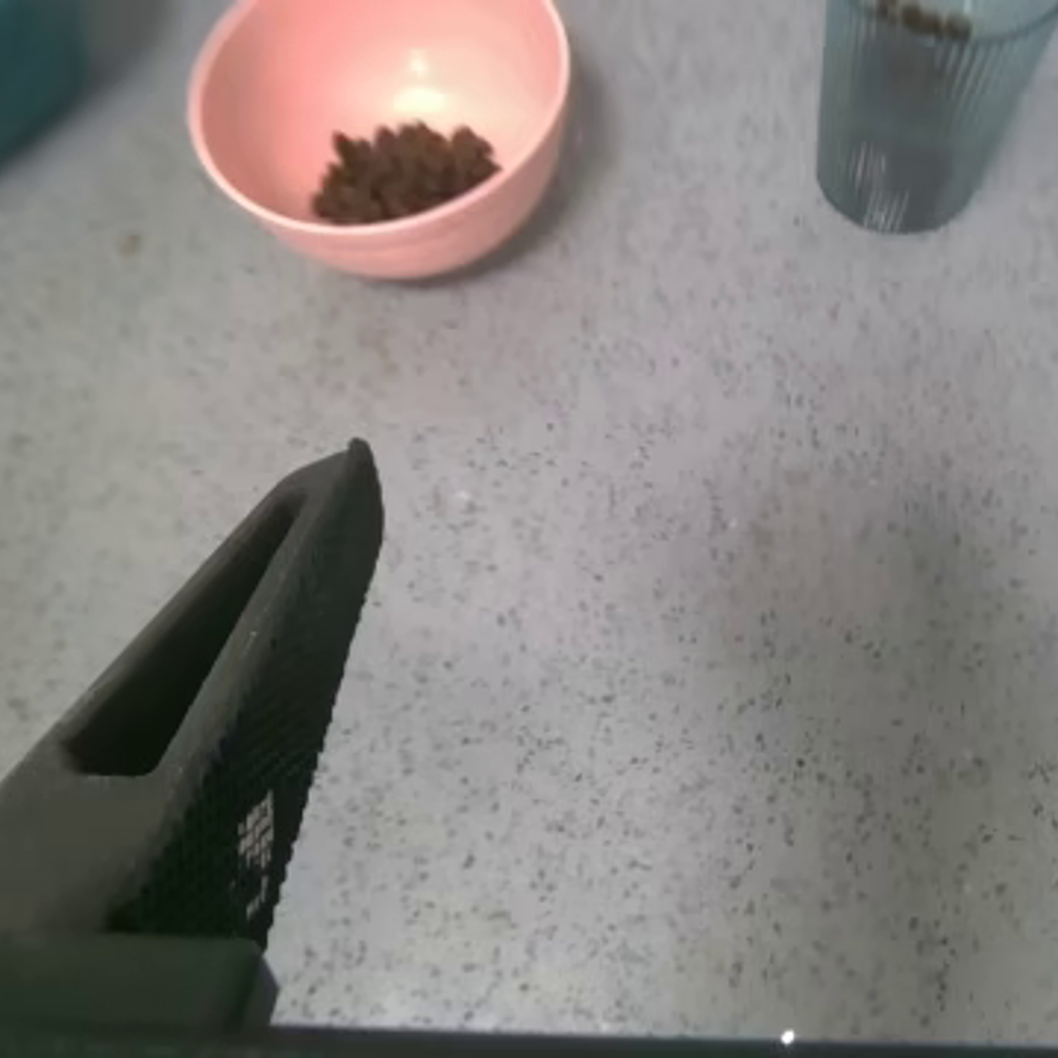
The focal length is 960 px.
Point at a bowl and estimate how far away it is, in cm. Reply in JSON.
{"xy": [506, 89], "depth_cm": 42.0}
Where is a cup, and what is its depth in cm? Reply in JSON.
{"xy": [933, 104], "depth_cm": 33.9}
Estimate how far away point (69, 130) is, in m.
0.466
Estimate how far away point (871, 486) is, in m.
0.375
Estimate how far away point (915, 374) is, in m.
0.391
